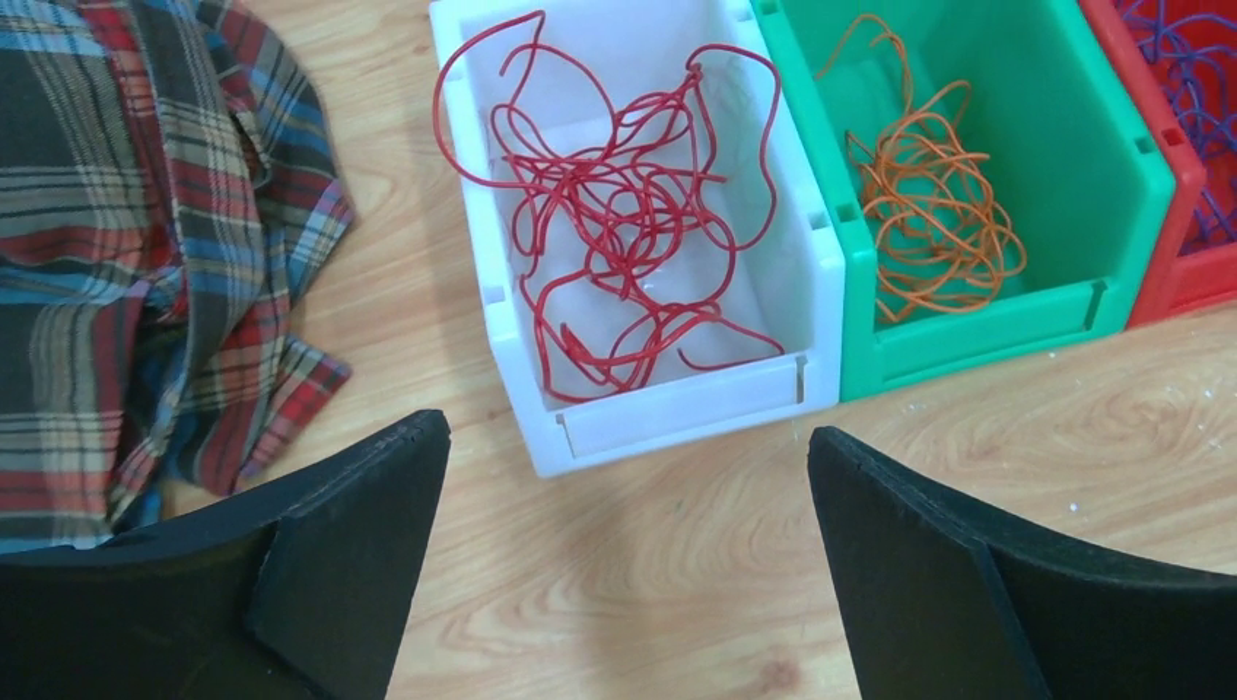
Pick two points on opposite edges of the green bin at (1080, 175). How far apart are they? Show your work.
True span ≈ 12.0 cm
Edges: (823, 195), (1143, 122)
Span in the image = √((1143 − 823)² + (195 − 122)²) = 328 px
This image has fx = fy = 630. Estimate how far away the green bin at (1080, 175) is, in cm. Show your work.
Distance = focal length × true span ÷ span in the image = 630 × 12.0 ÷ 328 = 23.0 cm
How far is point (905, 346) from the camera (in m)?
0.237
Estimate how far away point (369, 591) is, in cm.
10.8
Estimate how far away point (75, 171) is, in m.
0.223
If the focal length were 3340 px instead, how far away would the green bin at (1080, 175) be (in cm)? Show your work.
Distance = focal length × true span ÷ span in the image = 3340 × 12.0 ÷ 328 = 122.2 cm
